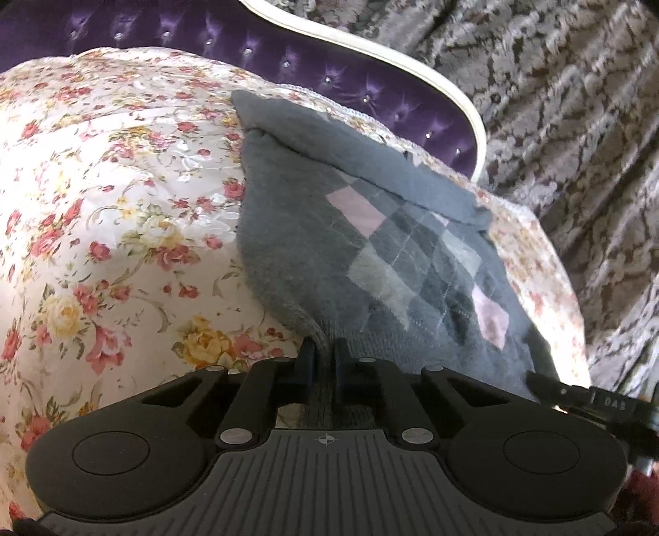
> What's the depth to pixel (232,42), in inches? Just the number.
18.9
> Camera-wise, pixel (150,262) or pixel (369,83), which is closer?
pixel (150,262)
> Distance from camera to pixel (459,85) minus distance to pixel (297,370): what is it, in inches? Just the number.
20.2
> Can you tell how far pixel (94,318) is from the camera, in inches? Just the number.
4.7
> Need depth of pixel (279,327) from the camera. [inches] Just the number.
6.4
> Estimate the real-world distance between pixel (369,83) and pixel (150,262). [inches] Just the number.
24.1
